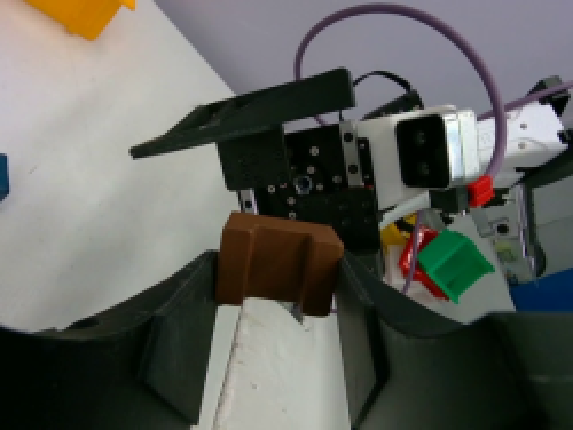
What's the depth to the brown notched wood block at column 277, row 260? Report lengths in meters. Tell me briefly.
Roughly 0.155 metres.
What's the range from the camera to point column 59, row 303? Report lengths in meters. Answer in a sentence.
I'd estimate 0.293 metres.
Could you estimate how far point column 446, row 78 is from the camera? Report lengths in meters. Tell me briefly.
Approximately 0.701 metres.
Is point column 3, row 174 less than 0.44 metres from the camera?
yes
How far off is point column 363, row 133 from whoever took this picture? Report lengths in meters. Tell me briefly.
Maybe 0.231 metres.
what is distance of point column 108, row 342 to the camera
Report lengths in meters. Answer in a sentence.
The depth is 0.061 metres.
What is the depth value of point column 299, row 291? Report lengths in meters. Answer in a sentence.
Its depth is about 0.155 metres.
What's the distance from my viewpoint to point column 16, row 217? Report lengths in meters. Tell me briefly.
Roughly 0.293 metres.
